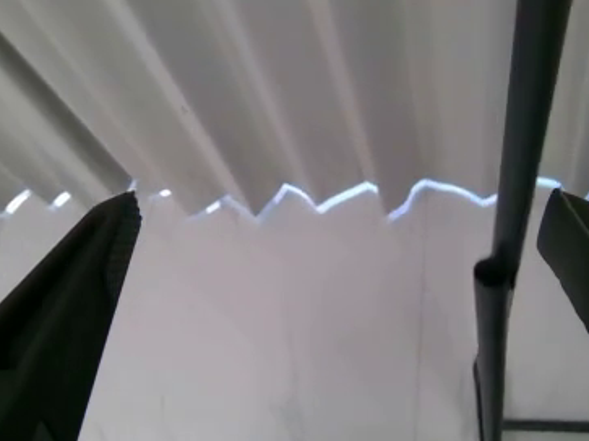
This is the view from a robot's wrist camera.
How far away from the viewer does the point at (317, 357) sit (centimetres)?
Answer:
115.0 cm
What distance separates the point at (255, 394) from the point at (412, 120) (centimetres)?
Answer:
68.1 cm
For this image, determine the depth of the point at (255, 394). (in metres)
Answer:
1.141 m
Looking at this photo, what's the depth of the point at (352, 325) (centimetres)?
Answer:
117.0 cm
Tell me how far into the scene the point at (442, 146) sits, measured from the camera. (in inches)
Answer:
46.5 in
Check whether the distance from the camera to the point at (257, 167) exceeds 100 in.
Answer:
no
